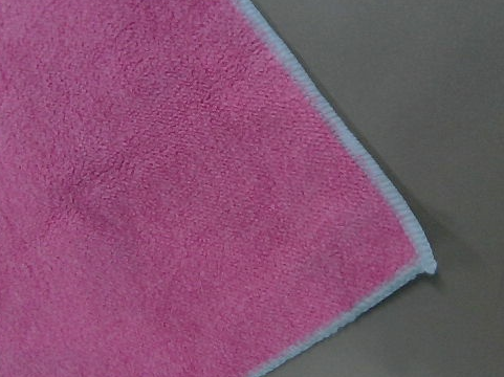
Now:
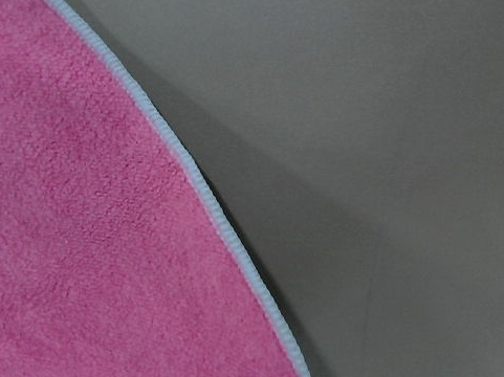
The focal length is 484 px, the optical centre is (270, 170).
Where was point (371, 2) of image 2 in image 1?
out of view
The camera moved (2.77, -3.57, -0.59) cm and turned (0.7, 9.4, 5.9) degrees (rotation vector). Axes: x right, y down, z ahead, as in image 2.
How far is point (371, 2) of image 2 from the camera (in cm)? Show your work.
Same point in image 1: out of view, so can't triangulate
Depth by eye ~ 19.0 cm
